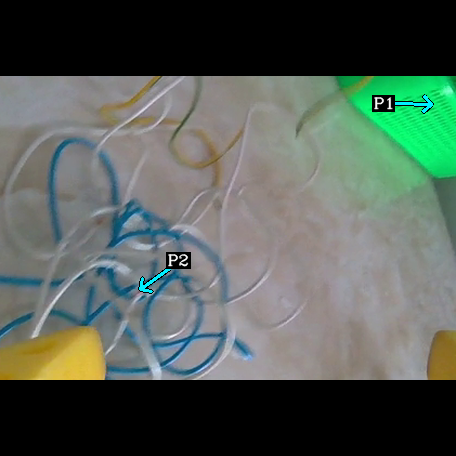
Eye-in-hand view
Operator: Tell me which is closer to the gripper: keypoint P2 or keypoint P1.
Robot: Keypoint P2.
